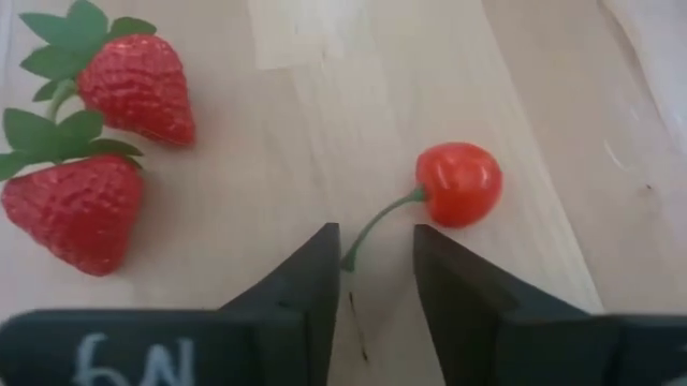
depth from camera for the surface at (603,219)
About 11.3 centimetres.
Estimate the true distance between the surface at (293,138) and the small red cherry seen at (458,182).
About 5.7 centimetres.
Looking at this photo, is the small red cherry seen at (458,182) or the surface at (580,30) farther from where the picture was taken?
The surface at (580,30).
